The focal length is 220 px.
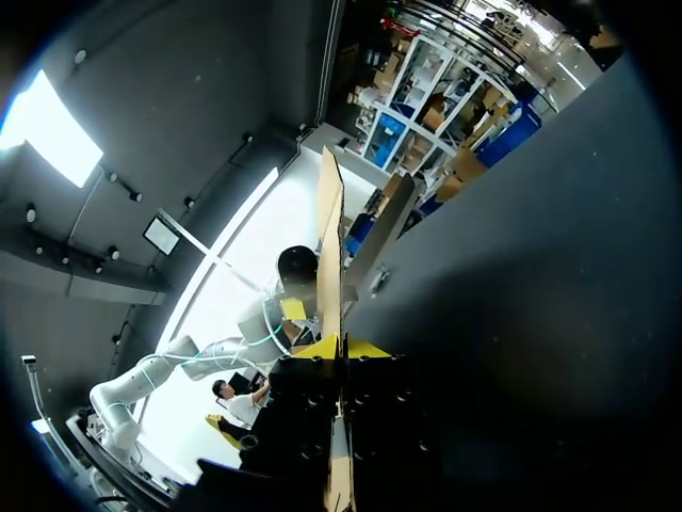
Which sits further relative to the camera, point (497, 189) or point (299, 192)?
point (299, 192)

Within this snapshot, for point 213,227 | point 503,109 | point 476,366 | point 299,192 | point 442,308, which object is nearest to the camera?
point 476,366

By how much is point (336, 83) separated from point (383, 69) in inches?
70.52

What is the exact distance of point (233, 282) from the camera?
3.186 m

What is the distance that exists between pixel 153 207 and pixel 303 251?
3.275 meters

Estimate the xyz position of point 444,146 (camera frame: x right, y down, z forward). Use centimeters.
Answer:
(125.6, -135.8, 234.5)

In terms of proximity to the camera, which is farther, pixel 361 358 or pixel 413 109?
pixel 413 109

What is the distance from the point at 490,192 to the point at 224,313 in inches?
142.37

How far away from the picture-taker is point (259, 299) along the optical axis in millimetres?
442

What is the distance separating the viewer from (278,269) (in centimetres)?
35.2

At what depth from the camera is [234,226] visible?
10.391 ft

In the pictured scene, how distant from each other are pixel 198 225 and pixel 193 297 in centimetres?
117.7

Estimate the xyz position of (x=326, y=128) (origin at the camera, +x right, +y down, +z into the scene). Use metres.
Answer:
(-0.318, -2.401, 3.736)

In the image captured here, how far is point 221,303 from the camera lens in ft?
10.160

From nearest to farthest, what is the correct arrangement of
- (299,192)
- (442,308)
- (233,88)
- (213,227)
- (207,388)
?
(442,308), (233,88), (207,388), (213,227), (299,192)

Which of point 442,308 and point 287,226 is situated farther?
point 287,226

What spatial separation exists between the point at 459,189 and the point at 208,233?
11.628 feet

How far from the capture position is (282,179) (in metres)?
3.718

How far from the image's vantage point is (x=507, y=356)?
0.122 m

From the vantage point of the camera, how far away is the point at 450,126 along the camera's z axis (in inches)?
91.73

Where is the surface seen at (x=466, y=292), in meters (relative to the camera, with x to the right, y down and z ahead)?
(0.142, 0.042, 0.230)

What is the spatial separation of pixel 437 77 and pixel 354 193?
242.7 cm

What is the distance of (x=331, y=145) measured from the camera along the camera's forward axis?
3.661m
